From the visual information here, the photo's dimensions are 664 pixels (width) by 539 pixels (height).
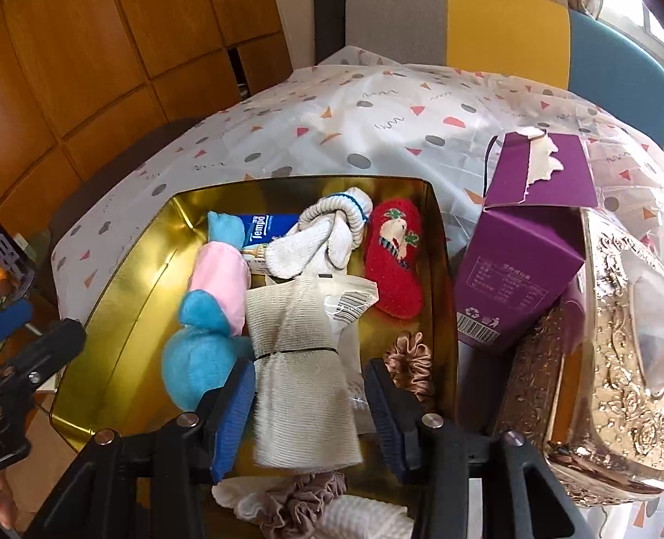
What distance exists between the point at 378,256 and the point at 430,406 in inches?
4.38

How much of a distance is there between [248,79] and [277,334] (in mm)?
1339

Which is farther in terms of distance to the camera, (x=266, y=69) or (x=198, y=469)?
(x=266, y=69)

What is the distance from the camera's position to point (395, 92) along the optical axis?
0.461m

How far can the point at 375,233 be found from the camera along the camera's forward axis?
8.80 inches

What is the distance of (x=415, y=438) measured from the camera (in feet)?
0.228

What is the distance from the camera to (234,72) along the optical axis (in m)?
1.037

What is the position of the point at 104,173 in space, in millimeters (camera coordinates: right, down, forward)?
(-653, -296, 619)

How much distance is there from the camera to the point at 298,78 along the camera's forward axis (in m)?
0.790

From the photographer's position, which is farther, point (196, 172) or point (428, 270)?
point (196, 172)

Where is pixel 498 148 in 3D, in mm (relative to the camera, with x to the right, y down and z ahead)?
(268, -196, 381)

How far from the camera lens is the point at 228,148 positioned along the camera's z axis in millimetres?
456

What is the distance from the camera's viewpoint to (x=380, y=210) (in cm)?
23.7

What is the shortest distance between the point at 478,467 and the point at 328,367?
0.291 ft

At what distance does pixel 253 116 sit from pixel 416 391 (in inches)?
22.92

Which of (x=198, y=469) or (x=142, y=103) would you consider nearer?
(x=198, y=469)

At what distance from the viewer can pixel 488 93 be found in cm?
57.3

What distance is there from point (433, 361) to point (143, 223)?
41.7cm

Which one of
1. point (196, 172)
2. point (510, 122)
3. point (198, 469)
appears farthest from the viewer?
point (510, 122)

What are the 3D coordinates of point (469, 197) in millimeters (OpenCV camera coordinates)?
(158, -84, 300)

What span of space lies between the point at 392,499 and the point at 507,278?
0.473 ft

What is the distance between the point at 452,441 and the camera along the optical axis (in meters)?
0.064

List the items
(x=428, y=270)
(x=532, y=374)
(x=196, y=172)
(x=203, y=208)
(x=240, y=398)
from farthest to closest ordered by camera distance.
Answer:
(x=196, y=172) > (x=203, y=208) > (x=428, y=270) > (x=532, y=374) > (x=240, y=398)
